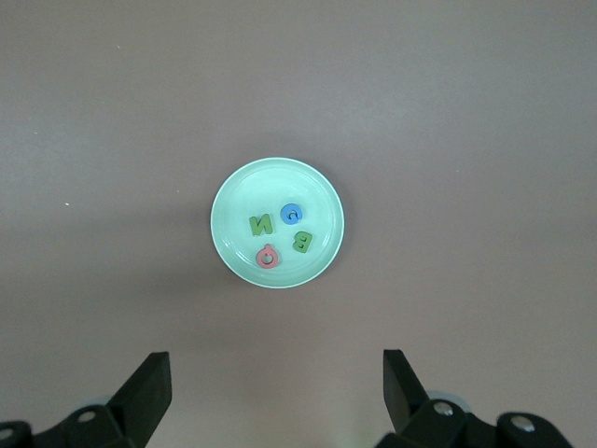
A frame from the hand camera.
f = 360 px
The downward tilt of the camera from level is 79 deg.
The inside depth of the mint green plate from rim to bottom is 1.9 cm.
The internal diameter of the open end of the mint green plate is 18.7 cm.
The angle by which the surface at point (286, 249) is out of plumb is 88 deg.
